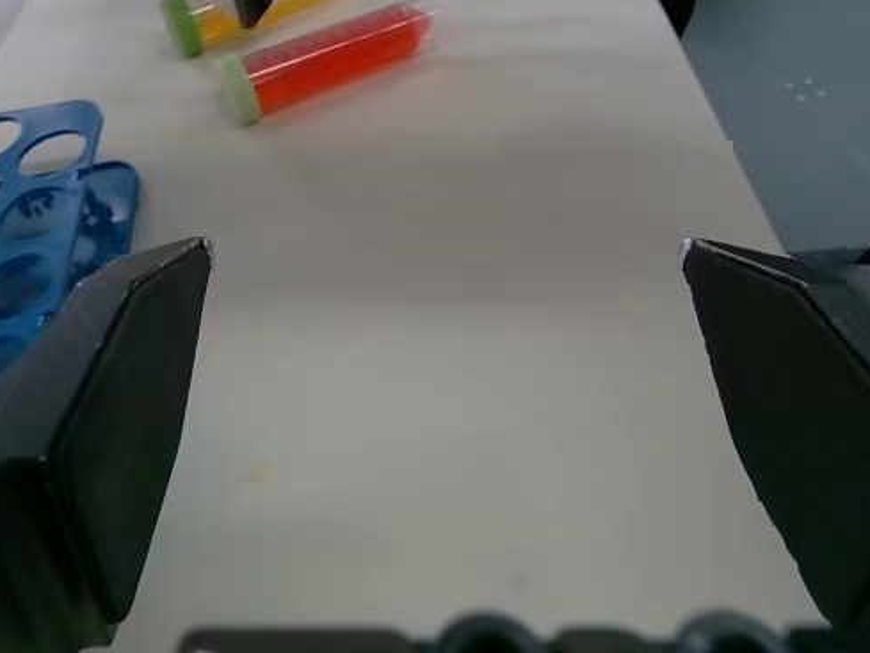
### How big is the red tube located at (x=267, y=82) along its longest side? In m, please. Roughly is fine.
0.11 m.

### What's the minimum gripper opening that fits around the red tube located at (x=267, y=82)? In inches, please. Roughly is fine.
1 in.

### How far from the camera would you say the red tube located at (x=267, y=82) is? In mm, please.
338 mm.

